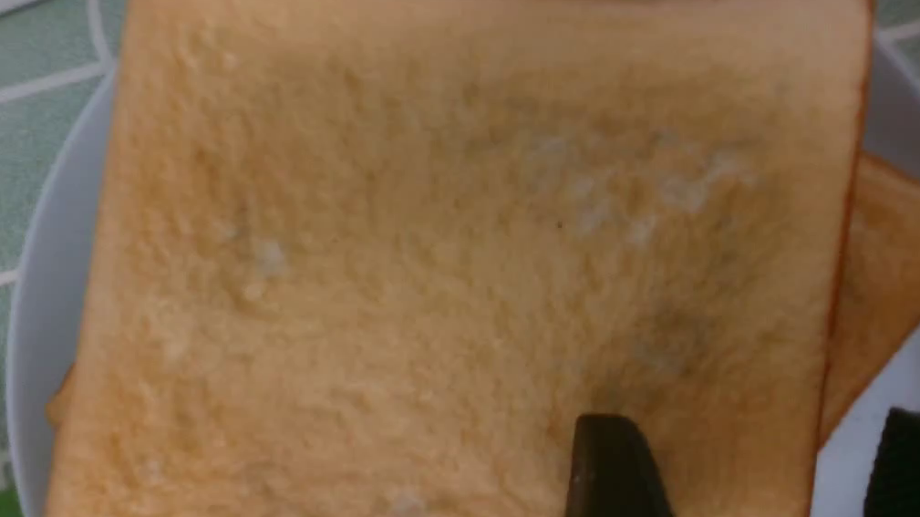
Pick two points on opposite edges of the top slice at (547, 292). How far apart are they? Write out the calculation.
True size ≈ 11.5 cm
Edges: (91, 272), (831, 306)
Size in pixels = √((831 − 91)² + (306 − 272)²) = 741 px
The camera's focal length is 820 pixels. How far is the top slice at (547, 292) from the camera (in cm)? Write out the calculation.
Distance = focal length × true size / size in pixels = 820 × 11.5 / 741 = 12.7 cm
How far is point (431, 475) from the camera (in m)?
0.131
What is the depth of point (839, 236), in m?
0.127
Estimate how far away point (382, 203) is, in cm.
13.1
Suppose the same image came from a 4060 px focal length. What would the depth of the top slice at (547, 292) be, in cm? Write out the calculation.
Distance = focal length × true size / size in pixels = 4060 × 11.5 / 741 = 63.0 cm
